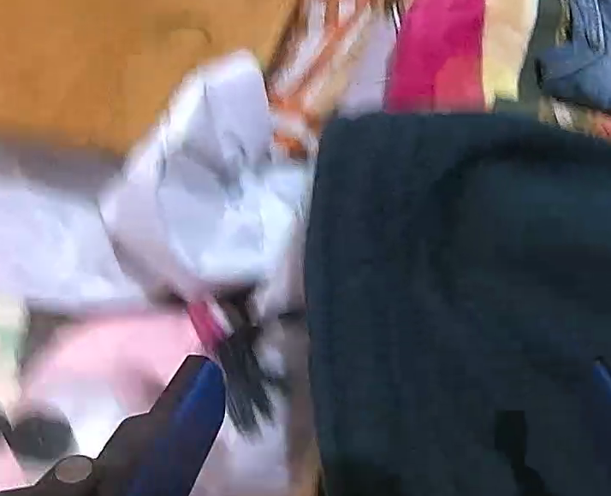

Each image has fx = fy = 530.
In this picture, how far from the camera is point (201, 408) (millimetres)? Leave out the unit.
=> 103
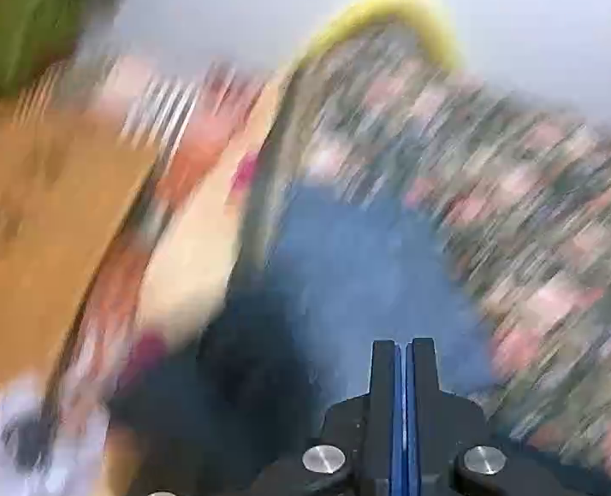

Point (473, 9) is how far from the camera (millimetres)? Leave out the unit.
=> 1356
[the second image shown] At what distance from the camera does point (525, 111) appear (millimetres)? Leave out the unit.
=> 796
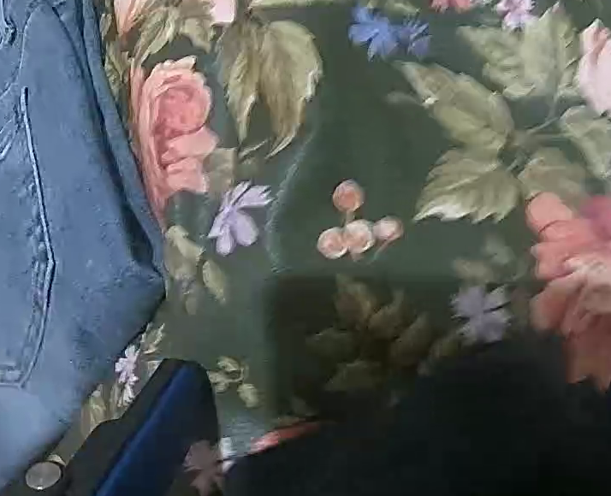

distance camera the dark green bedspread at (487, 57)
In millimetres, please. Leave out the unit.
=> 137
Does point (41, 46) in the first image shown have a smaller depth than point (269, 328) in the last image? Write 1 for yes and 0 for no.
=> 0
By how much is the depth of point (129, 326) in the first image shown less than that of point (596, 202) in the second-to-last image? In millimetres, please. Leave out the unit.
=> 325
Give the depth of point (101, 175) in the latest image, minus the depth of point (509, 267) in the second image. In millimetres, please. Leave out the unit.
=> -356
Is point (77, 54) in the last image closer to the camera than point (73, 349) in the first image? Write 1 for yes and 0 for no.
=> 1
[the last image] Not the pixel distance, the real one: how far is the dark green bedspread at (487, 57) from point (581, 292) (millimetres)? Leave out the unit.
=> 71
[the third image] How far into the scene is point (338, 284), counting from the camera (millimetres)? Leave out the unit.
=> 114
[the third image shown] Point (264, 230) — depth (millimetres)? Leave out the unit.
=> 116
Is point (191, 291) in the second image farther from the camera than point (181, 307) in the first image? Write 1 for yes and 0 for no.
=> 1
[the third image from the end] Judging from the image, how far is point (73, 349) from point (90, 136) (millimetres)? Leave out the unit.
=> 133
